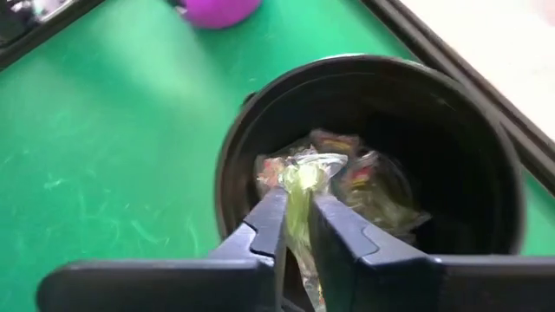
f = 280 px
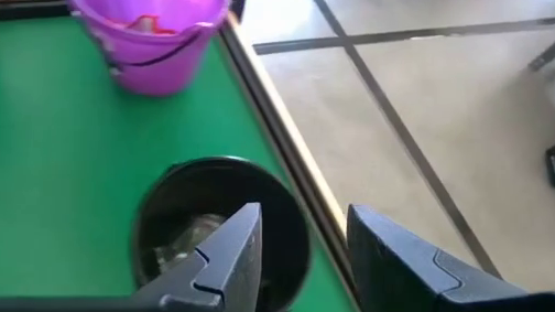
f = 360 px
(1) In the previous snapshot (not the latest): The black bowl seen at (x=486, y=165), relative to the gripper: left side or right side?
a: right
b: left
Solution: a
